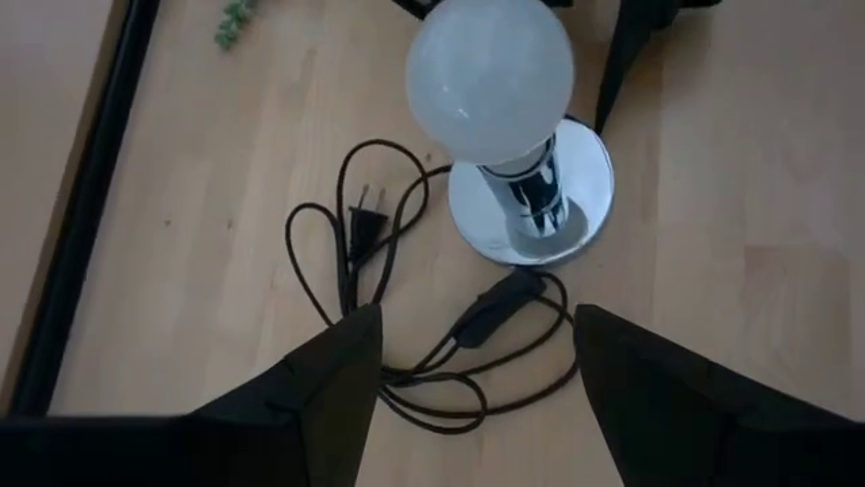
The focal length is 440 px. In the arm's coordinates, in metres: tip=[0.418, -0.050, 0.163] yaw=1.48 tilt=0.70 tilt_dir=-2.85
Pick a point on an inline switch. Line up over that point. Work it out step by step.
Inline switch: at (487, 307)
Spot straight below the gripper: (538, 355)
Error right in the image: about -0.028 m
Error up in the image: about 0.029 m
Image right, in the arm's axes = (cos(yaw), sin(yaw)) = (cos(1.48), sin(1.48)) = (0.091, 0.996)
Image up, in the arm's axes = (-sin(yaw), cos(yaw)) = (-0.996, 0.091)
Move = error right * image right + error up * image up = -0.028 * (0.091, 0.996) + 0.029 * (-0.996, 0.091) = (-0.031, -0.025) m
Goal = tip + move = (0.418, -0.050) + (-0.031, -0.025) = (0.387, -0.075) m
Distance to move = sqrt((-0.031)^2 + (-0.025)^2) = 0.040 m
Lined up already (within 0.02 m)? 0.040 >= 0.02, so no
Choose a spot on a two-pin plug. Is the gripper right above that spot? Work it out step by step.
Two-pin plug: at (365, 225)
Spot straight below the gripper: (538, 355)
Error right in the image: about -0.114 m
Error up in the image: about 0.092 m
Image right, in the arm's axes = (cos(yaw), sin(yaw)) = (cos(1.48), sin(1.48)) = (0.091, 0.996)
Image up, in the arm's axes = (-sin(yaw), cos(yaw)) = (-0.996, 0.091)
Move = error right * image right + error up * image up = -0.114 * (0.091, 0.996) + 0.092 * (-0.996, 0.091) = (-0.102, -0.105) m
Goal = tip + move = (0.418, -0.050) + (-0.102, -0.105) = (0.316, -0.155) m
Distance to move = sqrt((-0.102)^2 + (-0.105)^2) = 0.146 m
Lined up (within 0.02 m)? 0.146 >= 0.02, so no
